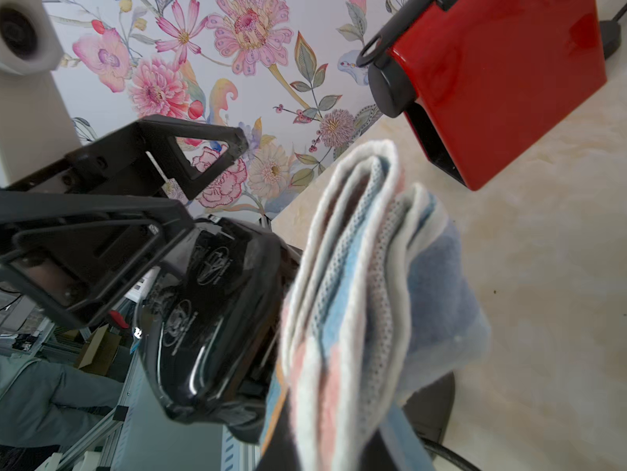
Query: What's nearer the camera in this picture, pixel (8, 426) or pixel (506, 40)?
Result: pixel (506, 40)
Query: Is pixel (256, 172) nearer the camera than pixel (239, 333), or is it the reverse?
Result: pixel (239, 333)
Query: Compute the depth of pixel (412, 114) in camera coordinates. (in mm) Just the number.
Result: 331
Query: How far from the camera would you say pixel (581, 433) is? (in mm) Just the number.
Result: 184
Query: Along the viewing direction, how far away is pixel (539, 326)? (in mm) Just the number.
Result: 225
